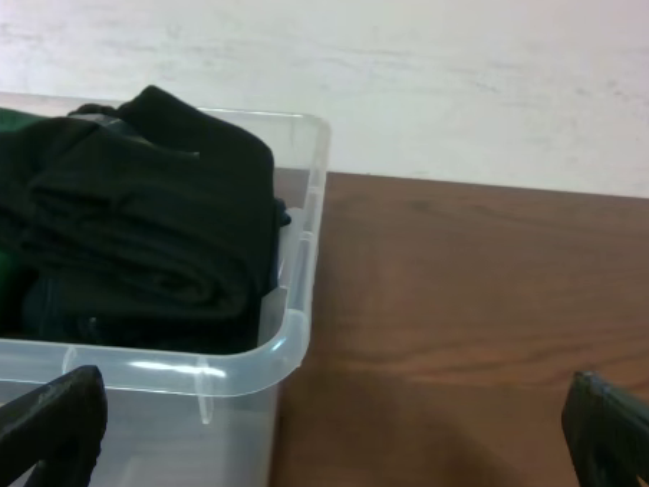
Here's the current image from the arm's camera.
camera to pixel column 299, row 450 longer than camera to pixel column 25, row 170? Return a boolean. True
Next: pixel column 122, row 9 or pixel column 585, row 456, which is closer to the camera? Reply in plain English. The nearer one is pixel column 585, row 456.
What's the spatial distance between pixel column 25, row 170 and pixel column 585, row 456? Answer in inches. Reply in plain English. Just about 8.7 in.
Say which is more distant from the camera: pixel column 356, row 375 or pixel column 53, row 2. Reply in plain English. Pixel column 53, row 2, I'd say.
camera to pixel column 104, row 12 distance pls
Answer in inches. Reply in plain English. Depth: 20.3 in.
